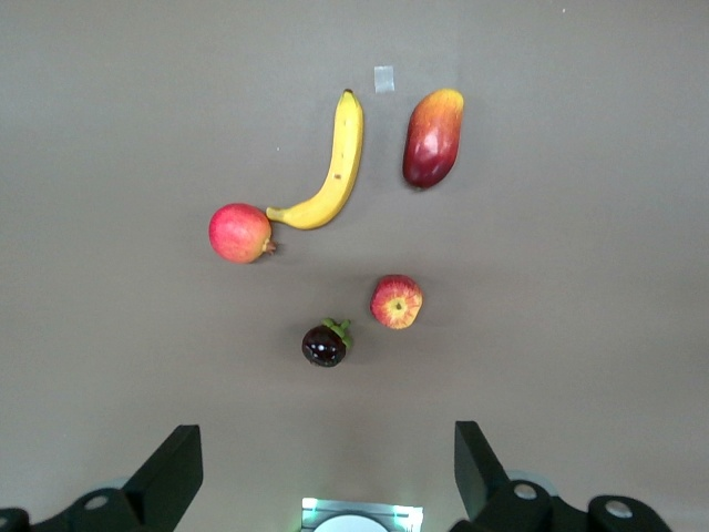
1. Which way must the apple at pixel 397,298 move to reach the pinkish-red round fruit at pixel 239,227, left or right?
Left.
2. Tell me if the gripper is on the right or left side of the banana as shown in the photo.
Right.
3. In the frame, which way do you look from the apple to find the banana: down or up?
Up.
